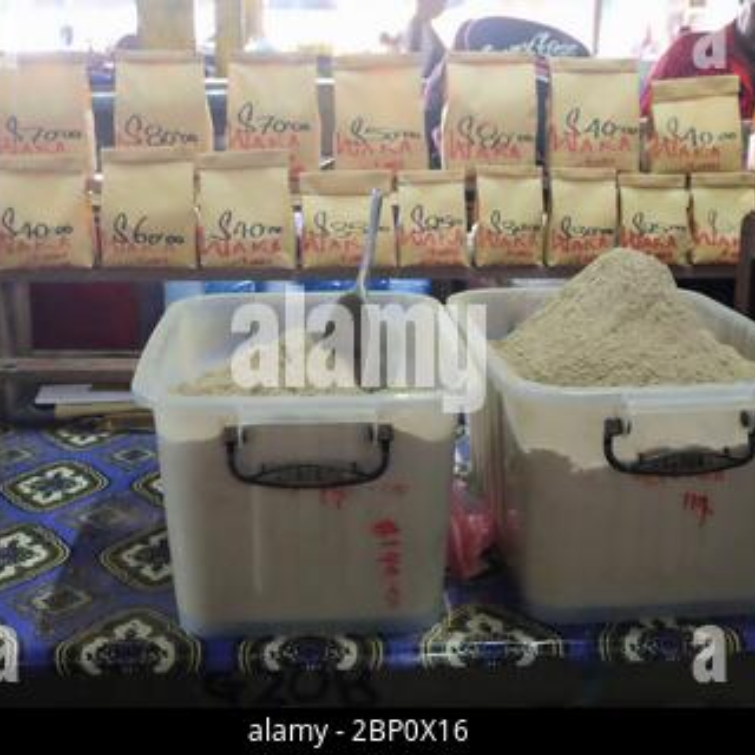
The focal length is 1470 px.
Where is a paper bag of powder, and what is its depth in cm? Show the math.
Position in the image: (246, 211)
Endpoints: (237, 152), (255, 265)
Size in pixels = √((255 - 237)² + (265 - 152)²) = 114 px
True size ≈ 17.4 cm
Depth = focal length · true size / size in pixels = 1470 · 17.4 / 114 = 224.4 cm
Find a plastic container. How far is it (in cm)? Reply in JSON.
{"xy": [647, 501], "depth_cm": 170.6}
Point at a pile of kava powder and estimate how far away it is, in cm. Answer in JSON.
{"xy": [621, 333], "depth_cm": 179.3}
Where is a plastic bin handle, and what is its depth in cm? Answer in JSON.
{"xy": [683, 456], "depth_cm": 169.0}
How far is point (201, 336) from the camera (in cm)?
206.3
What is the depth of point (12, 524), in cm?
199.0
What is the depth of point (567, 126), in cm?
229.8
